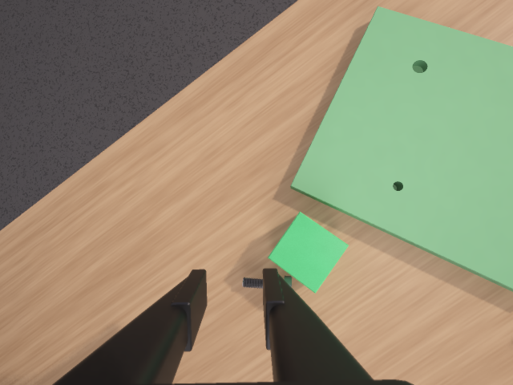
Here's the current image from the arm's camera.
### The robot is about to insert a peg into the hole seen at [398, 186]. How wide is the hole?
7 mm

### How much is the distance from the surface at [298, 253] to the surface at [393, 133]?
117 mm

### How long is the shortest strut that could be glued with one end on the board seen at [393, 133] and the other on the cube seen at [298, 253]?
16 mm

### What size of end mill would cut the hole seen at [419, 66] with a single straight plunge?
11 mm

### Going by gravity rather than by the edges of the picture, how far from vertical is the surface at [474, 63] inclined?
90°

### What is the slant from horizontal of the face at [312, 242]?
0°

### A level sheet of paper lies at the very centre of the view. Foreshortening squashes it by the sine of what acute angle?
79°

